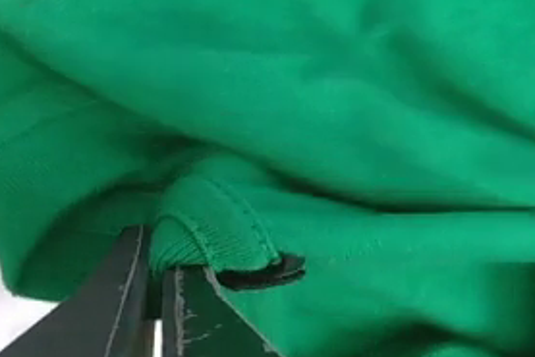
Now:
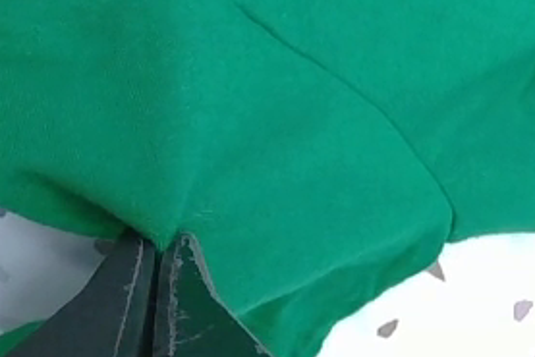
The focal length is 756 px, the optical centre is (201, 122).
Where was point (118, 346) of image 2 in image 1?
on the gripper
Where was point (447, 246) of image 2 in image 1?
out of view
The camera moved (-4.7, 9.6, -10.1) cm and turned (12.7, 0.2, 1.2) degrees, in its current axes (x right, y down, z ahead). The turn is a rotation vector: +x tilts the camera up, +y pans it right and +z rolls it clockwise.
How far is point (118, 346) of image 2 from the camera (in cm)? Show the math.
Same point in image 1: it moves with the camera, so can't triangulate
Depth by eye: about 8.9 cm
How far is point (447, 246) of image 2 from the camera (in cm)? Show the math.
Same point in image 1: out of view, so can't triangulate
Depth by eye: about 29.6 cm
